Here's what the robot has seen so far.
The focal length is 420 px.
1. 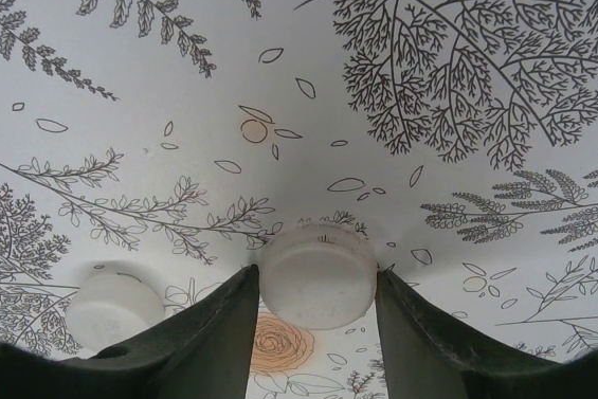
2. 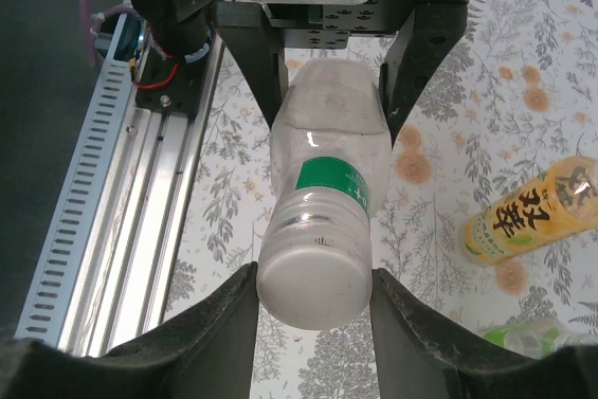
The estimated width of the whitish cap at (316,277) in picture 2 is 37 mm.
